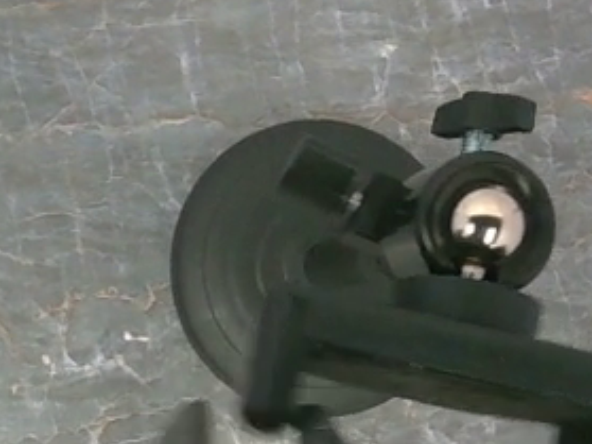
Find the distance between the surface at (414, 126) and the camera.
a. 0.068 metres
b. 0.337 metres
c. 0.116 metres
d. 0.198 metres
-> b
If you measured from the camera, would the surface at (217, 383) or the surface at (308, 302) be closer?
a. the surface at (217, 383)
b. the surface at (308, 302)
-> b
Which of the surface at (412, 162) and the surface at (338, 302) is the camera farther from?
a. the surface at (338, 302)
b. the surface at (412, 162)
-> b
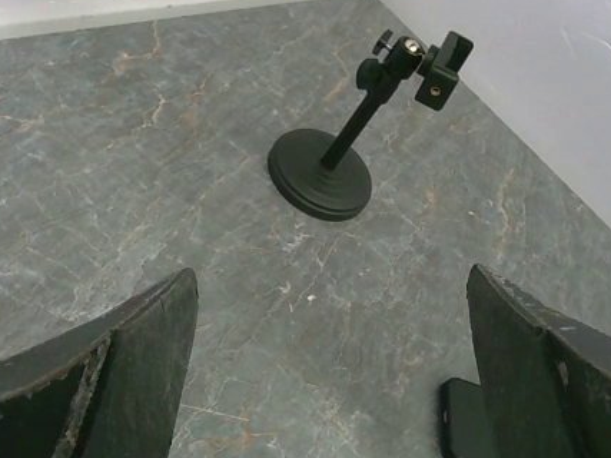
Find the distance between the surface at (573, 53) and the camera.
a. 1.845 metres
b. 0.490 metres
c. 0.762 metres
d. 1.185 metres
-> c
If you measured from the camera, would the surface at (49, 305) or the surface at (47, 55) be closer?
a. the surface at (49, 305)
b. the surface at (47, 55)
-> a
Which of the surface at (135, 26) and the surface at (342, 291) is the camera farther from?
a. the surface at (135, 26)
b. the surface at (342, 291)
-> a
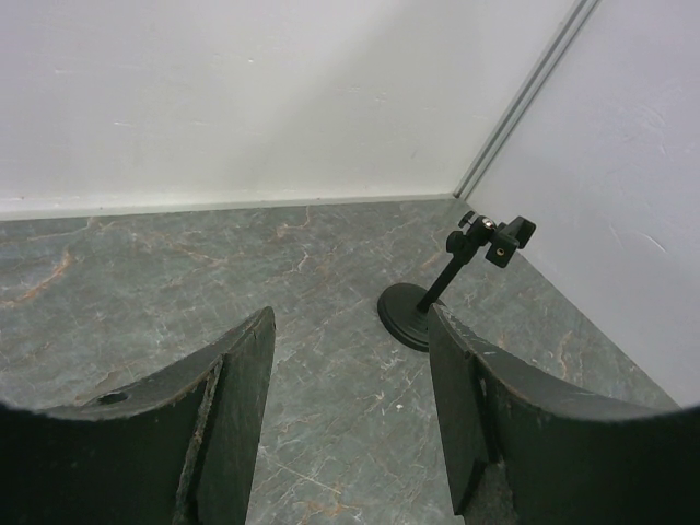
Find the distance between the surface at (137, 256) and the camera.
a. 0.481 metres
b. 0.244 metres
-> a
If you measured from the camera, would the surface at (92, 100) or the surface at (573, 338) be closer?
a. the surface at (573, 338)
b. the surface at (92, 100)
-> b
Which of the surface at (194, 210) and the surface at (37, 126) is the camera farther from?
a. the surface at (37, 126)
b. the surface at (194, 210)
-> b
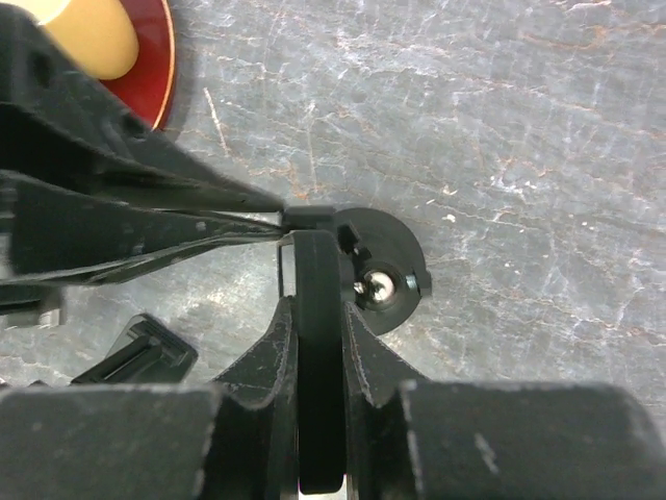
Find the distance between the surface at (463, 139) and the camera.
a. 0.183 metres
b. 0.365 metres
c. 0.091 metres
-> b
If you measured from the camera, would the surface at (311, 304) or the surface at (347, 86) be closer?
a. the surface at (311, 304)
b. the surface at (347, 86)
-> a
